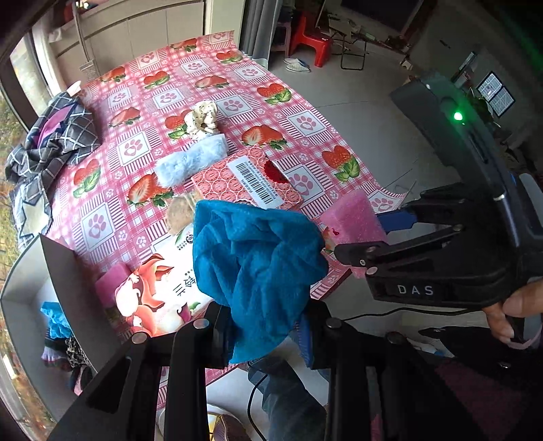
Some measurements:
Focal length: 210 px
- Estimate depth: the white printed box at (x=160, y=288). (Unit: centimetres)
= 21.6
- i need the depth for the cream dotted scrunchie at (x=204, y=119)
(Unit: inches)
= 14.0
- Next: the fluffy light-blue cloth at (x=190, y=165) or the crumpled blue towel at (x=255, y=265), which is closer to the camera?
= crumpled blue towel
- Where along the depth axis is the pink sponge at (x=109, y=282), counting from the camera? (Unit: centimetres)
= 24.3
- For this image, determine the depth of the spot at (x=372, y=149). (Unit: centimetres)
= 123.6
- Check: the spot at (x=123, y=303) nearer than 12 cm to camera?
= No.
